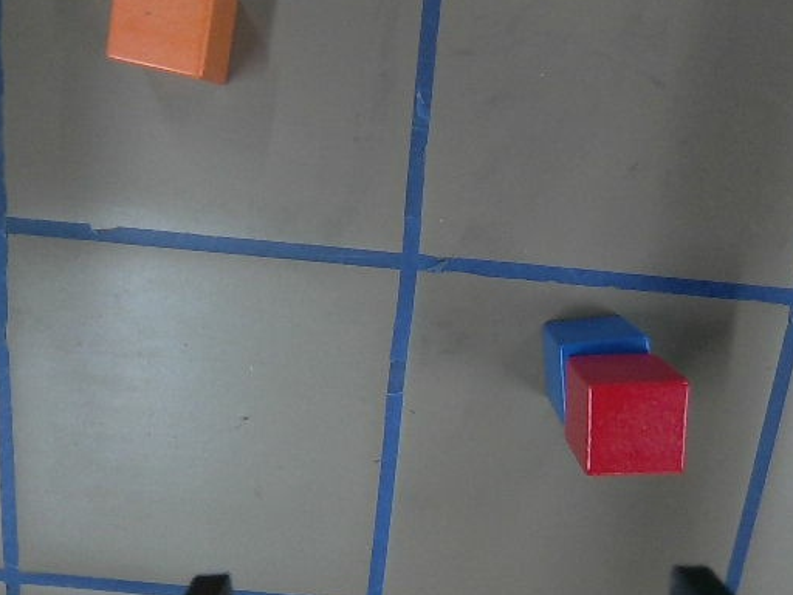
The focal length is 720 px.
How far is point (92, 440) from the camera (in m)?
0.457
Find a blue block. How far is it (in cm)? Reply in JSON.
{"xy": [595, 335], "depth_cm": 40.2}
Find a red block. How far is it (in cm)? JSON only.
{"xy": [626, 400], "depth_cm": 34.6}
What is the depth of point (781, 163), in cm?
41.2
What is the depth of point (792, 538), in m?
0.471
